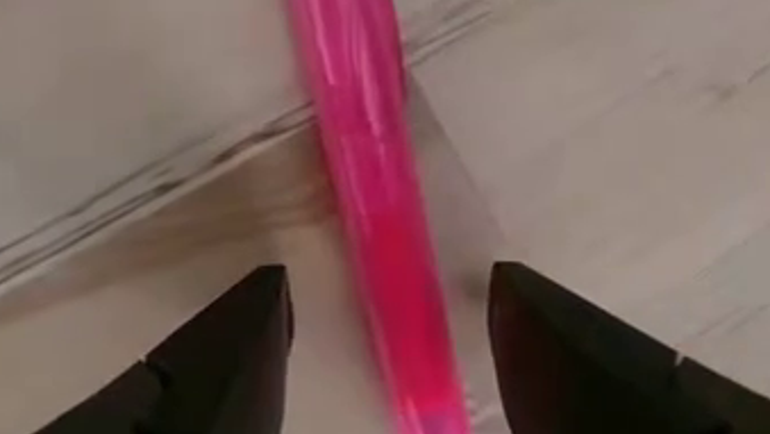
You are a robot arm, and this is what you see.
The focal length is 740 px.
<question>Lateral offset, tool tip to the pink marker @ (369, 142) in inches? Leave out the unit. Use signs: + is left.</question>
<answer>0.2</answer>
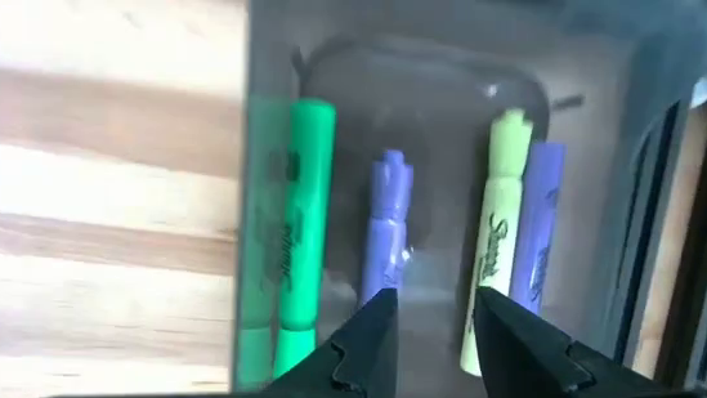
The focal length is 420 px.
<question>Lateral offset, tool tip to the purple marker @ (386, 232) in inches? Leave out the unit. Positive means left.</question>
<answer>0.7</answer>
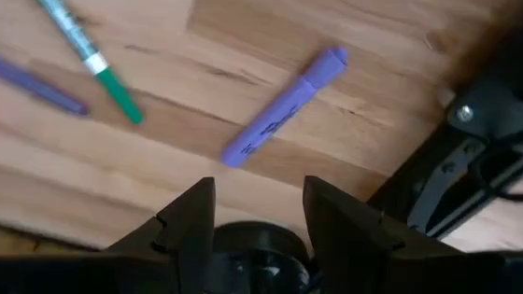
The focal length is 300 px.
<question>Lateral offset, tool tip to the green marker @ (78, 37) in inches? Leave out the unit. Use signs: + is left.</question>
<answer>4.4</answer>
